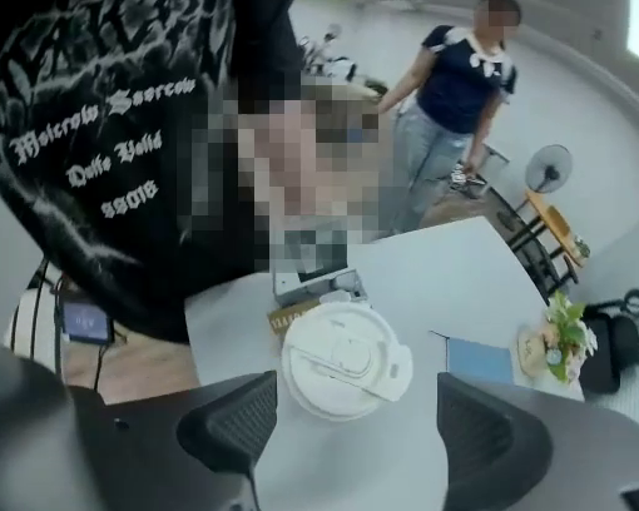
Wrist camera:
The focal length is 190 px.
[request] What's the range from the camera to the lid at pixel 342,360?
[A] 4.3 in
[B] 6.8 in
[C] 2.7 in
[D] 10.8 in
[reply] [A] 4.3 in
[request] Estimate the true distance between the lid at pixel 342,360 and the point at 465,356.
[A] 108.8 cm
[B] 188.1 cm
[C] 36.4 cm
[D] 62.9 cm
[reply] [C] 36.4 cm
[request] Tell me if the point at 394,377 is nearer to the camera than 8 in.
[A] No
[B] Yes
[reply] [B] Yes
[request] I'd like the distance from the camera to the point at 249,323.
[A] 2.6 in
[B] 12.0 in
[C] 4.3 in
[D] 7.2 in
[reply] [B] 12.0 in
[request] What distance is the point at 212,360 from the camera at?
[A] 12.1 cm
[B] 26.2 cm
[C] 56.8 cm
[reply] [B] 26.2 cm
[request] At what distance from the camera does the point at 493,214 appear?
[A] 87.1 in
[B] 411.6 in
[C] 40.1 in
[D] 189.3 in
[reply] [A] 87.1 in
